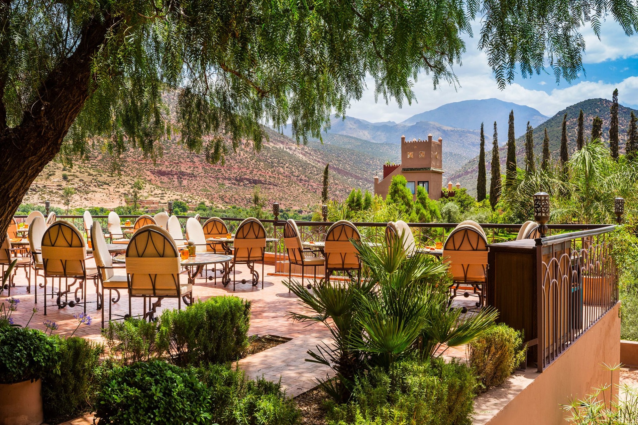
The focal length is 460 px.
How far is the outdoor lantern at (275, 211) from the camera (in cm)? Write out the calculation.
Edge pixels: (276, 202), (276, 221)
Physical span ≈ 37.1 cm
Apparent span = 221 - 202 = 19 px
Depth = focal length × physical span / apparent span = 460 × 37.1 / 19 = 898.2 cm
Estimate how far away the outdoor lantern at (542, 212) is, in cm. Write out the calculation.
Edge pixels: (541, 191), (542, 237)
Physical span ≈ 36.3 cm
Apparent span = √((542 - 541)² + (237 - 191)²) = 46 px
Depth = focal length × physical span / apparent span = 460 × 36.3 / 46 = 363.0 cm
